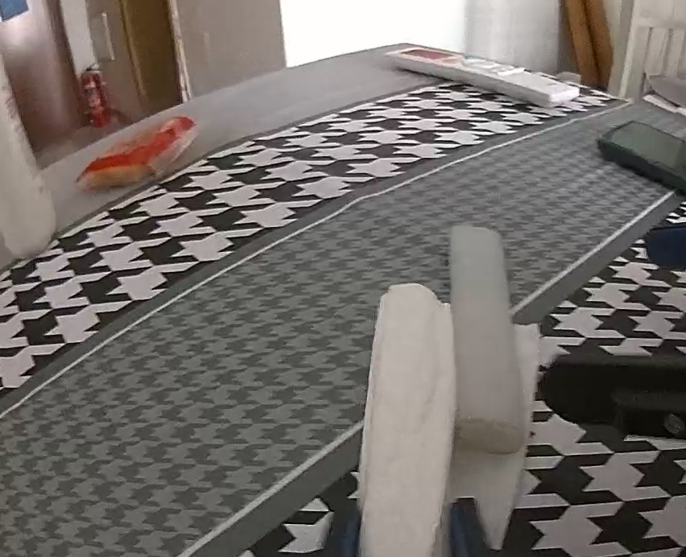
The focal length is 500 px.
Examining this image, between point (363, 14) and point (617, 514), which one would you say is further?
point (363, 14)

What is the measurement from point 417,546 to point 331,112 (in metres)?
0.34

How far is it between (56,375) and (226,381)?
0.08 metres

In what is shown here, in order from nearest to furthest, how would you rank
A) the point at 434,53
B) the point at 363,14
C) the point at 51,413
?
1. the point at 51,413
2. the point at 434,53
3. the point at 363,14

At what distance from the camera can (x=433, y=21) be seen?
4.913 feet

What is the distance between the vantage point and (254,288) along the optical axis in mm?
204

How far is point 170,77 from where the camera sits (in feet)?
7.99

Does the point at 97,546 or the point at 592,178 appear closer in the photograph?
the point at 97,546

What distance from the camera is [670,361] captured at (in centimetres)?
8.9

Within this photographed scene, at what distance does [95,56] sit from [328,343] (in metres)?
3.72

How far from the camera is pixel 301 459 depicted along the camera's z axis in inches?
5.43

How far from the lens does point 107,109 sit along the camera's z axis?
3084 mm

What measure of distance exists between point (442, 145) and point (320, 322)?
172 millimetres

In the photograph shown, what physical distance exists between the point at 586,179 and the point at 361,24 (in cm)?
130.6

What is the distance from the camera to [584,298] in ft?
0.60

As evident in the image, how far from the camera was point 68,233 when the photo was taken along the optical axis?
27.4 centimetres

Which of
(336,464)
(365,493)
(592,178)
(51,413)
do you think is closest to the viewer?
(365,493)

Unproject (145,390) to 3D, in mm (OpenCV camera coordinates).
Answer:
(-72, 37, 166)

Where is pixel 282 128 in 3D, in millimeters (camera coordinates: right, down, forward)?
(-46, -111, 352)

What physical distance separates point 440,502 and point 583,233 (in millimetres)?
167

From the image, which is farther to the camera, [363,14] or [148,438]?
[363,14]

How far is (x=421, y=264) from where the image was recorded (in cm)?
20.6

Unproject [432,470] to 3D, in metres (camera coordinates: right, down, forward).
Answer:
(0.021, 0.044, 0.107)
